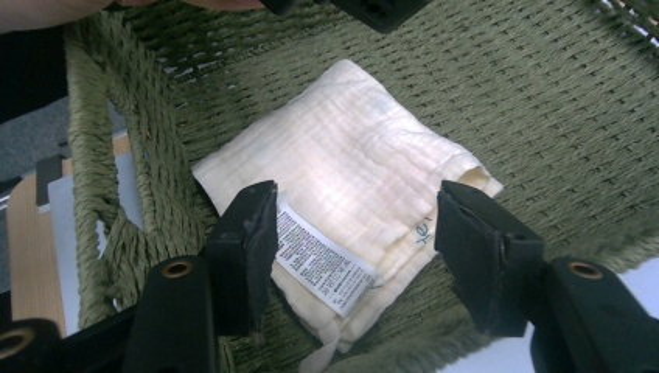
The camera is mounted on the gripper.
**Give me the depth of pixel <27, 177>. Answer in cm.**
about 28.5cm

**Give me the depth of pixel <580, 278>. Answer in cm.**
about 6.2cm

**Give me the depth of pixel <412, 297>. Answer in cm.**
about 20.1cm

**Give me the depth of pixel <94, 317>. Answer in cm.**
about 9.8cm

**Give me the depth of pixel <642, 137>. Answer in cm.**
about 23.4cm

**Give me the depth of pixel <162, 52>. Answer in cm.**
about 25.8cm

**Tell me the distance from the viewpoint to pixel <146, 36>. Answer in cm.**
about 24.2cm

